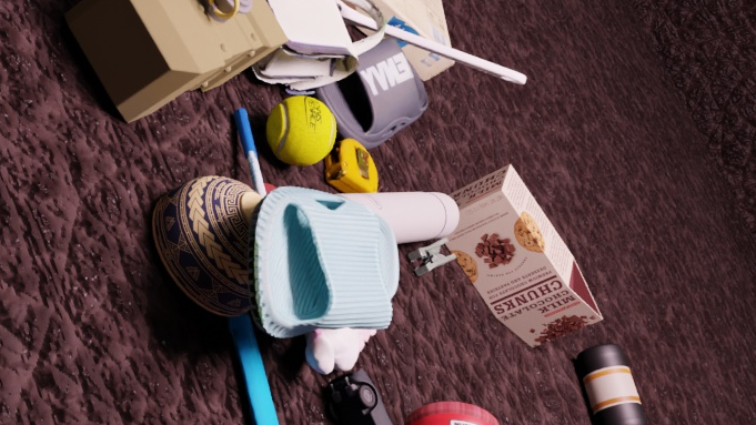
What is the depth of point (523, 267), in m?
1.15
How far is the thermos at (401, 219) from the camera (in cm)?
103.3
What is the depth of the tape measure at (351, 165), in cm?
104.3
